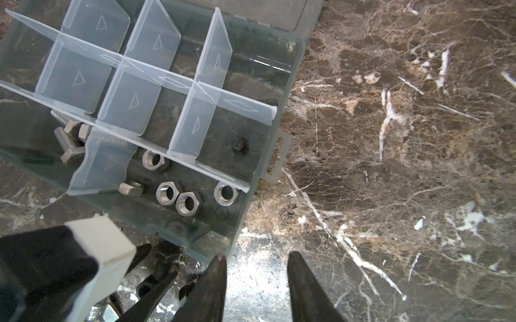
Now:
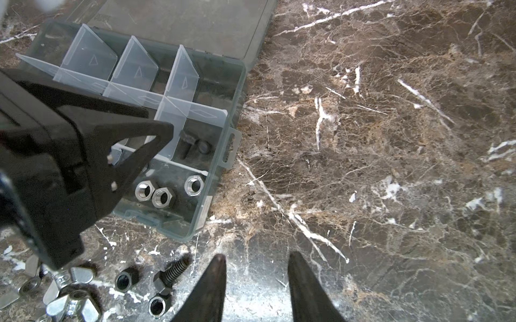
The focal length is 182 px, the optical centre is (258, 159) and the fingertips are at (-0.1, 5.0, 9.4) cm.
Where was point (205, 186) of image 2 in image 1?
[241, 199]
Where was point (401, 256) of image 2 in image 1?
[474, 301]
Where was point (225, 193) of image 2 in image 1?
[261, 203]
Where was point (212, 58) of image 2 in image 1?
[256, 29]
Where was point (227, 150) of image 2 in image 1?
[273, 158]
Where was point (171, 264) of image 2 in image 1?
[197, 277]
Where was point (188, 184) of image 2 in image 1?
[218, 191]
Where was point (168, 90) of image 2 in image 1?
[199, 73]
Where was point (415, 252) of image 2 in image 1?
[492, 298]
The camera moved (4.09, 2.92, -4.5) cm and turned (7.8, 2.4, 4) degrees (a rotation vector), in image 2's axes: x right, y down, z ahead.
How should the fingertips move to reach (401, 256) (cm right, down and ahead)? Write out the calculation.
Same point in image 1: (474, 301)
Lens distortion: small
Without the rotation = (474, 301) rotated by (-7.8, -2.4, -4) degrees = (491, 319)
Disparity in x = 491 − 401 = 90 px
Pixels from centre = 491 − 258 = 233 px
Depth = (focal length × move right − pixels from centre × move ahead) ÷ disparity = (182 × 4.09 − 233 × (-4.5)) ÷ 90 = (744.38 − (-1048.5)) ÷ 90 = 1792.88 ÷ 90 = 19.9 cm
Right of the camera ≈ 15.8 cm
Down from the camera ≈ 10.0 cm
Offset = (right, down, depth) − fingertips = (15.8, 10.0, 19.9) − (-0.1, 5.0, 9.4) = (15.9, 5.0, 10.5) cm
Between the fingers? no
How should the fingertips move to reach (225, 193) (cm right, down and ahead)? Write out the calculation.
Same point in image 1: (261, 203)
Lens distortion: small
Without the rotation = (261, 203) rotated by (-7.8, -2.4, -4) degrees = (257, 230)
Disparity in y = 230 − 193 = 37 px
Pixels from centre = 230 − 159 = 71 px
Depth = (focal length × move down − pixels from centre × move ahead) ÷ disparity = (182 × 2.92 − 71 × (-4.5)) ÷ 37 = (531.44 − (-319.5)) ÷ 37 = 850.94 ÷ 37 = 23.0 cm
Right of the camera ≈ -4.1 cm
Down from the camera ≈ 4.1 cm
Offset = (right, down, depth) − fingertips = (-4.1, 4.1, 23.0) − (-0.1, 5.0, 9.4) = (-4.0, -0.9, 13.6) cm
Between the fingers? no
